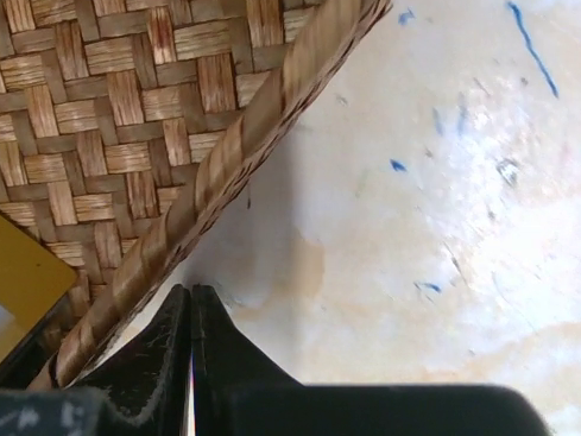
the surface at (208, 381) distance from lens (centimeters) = 7.8
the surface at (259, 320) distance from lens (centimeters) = 15.0
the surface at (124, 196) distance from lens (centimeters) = 14.0
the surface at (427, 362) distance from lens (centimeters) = 15.0
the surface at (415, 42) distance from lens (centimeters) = 12.8
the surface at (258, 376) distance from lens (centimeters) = 8.3
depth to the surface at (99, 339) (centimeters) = 10.2
